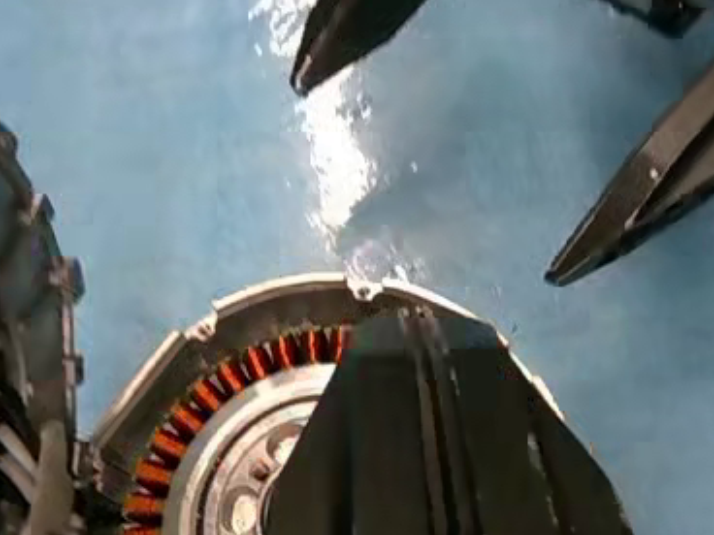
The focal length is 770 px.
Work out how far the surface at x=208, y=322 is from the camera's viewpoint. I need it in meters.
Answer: Around 0.161 m.
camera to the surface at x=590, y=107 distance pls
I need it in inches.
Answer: The camera is 8.4 in from the surface at x=590, y=107.
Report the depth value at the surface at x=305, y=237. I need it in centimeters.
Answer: The camera is 20.2 cm from the surface at x=305, y=237.
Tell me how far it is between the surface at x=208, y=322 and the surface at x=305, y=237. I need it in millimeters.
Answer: Estimated: 48 mm.
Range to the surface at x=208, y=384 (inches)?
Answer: Close to 6.3 in.
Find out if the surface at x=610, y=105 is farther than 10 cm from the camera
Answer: Yes.
